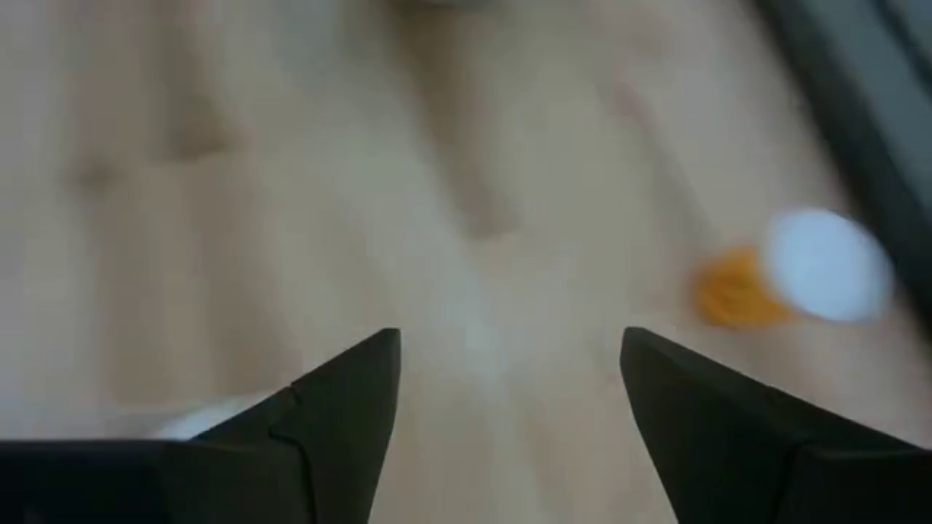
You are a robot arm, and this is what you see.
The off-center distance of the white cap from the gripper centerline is 5.4 in to the right.
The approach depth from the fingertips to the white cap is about 3.3 in.
